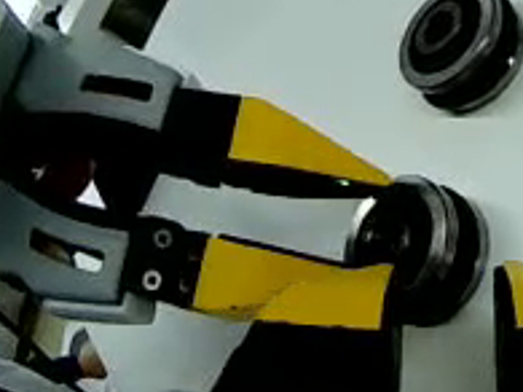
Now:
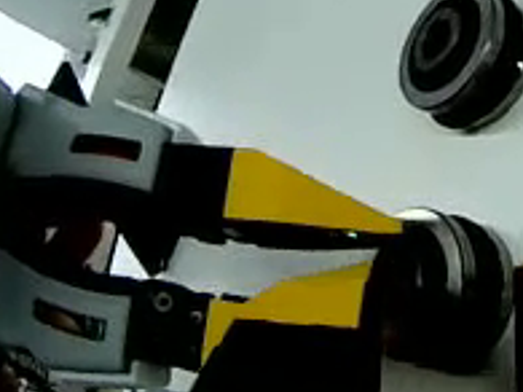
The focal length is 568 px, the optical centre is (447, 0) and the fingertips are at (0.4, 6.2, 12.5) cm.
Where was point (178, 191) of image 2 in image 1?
[183, 133]
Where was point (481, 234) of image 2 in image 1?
[464, 206]
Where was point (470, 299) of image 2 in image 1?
[449, 260]
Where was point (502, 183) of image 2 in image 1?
[488, 160]
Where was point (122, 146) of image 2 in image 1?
[132, 87]
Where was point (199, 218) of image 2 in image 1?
[202, 160]
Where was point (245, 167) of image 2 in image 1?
[251, 115]
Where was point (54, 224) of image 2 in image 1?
[43, 164]
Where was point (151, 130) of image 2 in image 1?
[162, 73]
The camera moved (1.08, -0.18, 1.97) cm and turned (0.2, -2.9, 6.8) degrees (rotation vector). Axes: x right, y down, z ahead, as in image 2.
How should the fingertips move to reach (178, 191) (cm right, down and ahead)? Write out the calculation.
Match in image 1: (183, 133)
Lens distortion: too large to triangulate
Depth by eye ≈ 13.3 cm
Right of the camera ≈ -7.2 cm
Down from the camera ≈ 5.1 cm
Offset = (right, down, depth) - fingertips = (-7.2, 5.1, 13.3) - (0.4, 6.2, 12.5) = (-7.6, -1.1, 0.8) cm
Between the fingers? no
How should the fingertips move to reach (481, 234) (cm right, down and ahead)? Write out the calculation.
Match in image 1: (464, 206)
Lens distortion: noticeable, but triangulation still works here
Without the rotation = (464, 206) rotated by (-0.2, 2.9, -6.8) degrees = (517, 204)
Shift in x = 517 - 481 = 36 px
Pixels from centre = 517 - 447 = 70 px
Depth = (focal length * move right - pixels from centre * move ahead) / shift = (568 * 1.08 - 70 * 1.97) / 36 = (613.44 - 137.9) / 36 = 475.54 / 36 = 13.2 cm
Right of the camera ≈ 0.8 cm
Down from the camera ≈ 5.8 cm
Offset = (right, down, depth) - fingertips = (0.8, 5.8, 13.2) - (0.4, 6.2, 12.5) = (0.4, -0.4, 0.7) cm
Between the fingers? maybe
